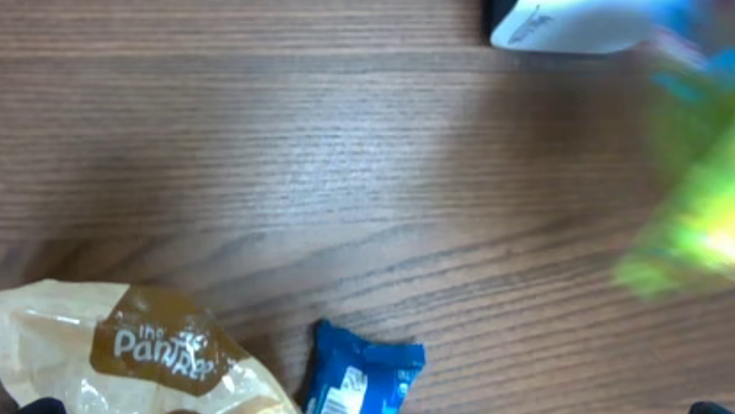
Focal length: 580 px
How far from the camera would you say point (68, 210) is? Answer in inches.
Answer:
11.2 in
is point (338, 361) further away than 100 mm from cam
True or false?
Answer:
true
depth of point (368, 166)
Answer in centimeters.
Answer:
31.5 cm
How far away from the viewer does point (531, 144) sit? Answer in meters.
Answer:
0.335 m
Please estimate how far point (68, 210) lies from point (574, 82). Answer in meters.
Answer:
0.285 m
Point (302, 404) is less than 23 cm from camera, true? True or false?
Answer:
false
